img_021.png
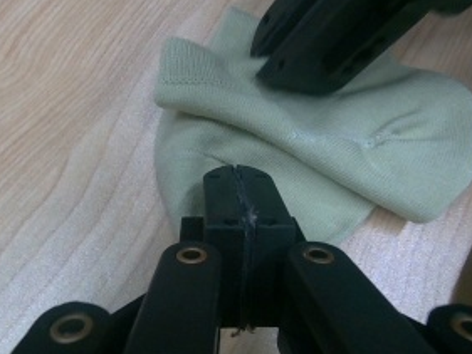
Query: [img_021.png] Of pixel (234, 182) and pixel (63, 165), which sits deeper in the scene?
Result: pixel (63, 165)
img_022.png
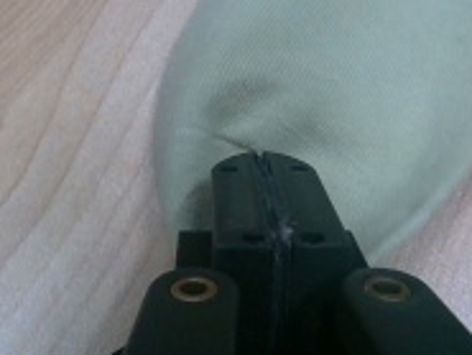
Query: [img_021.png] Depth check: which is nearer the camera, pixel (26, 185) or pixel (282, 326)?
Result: pixel (282, 326)
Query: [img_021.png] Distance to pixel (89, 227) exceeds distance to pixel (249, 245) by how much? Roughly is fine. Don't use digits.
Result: thirty-three millimetres
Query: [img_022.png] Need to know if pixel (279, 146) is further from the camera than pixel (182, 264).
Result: yes
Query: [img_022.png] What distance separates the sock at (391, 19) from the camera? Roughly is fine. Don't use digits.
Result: one hundred thirteen millimetres
